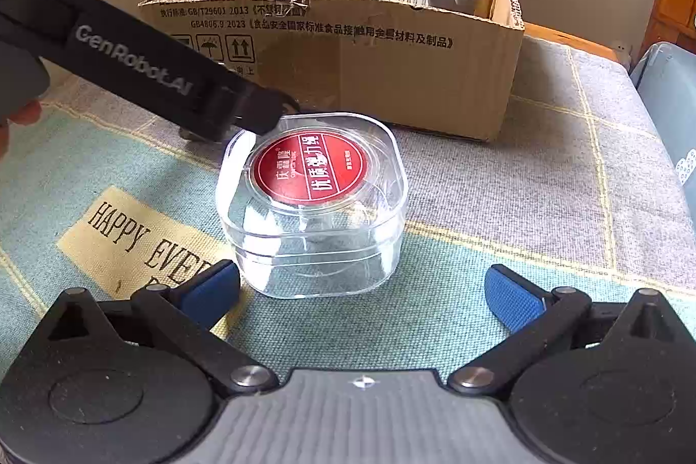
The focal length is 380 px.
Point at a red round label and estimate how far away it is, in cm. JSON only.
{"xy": [306, 166], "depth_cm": 13.7}
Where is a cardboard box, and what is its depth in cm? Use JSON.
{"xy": [397, 62], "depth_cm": 20.3}
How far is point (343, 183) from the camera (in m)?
0.131
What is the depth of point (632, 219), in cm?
18.0
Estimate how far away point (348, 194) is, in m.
0.128
